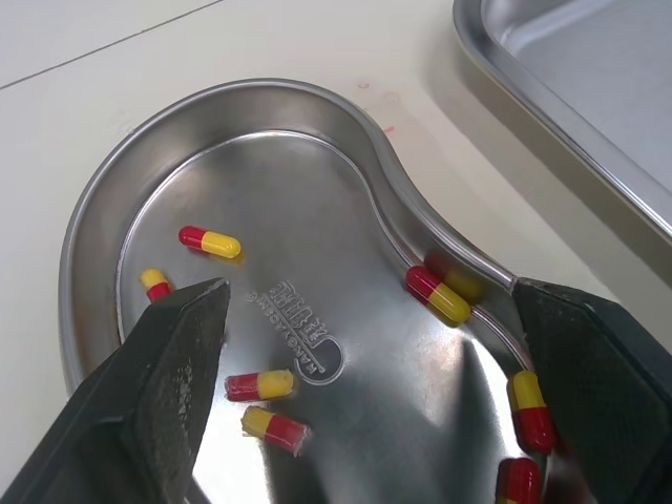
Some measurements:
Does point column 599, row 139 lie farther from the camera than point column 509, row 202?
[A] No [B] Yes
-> [A] No
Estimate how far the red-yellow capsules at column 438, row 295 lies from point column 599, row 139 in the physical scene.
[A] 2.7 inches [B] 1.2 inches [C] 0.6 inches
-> [A] 2.7 inches
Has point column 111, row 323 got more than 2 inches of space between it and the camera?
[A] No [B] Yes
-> [B] Yes
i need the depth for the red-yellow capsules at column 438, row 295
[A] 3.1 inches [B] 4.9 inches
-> [B] 4.9 inches
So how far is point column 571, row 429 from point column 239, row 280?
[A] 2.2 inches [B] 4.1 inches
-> [B] 4.1 inches
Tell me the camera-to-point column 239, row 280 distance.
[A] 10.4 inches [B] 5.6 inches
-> [B] 5.6 inches
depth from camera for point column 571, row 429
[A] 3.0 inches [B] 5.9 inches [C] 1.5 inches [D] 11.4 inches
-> [A] 3.0 inches
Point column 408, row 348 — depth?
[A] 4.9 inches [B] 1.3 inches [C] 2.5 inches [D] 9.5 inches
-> [A] 4.9 inches
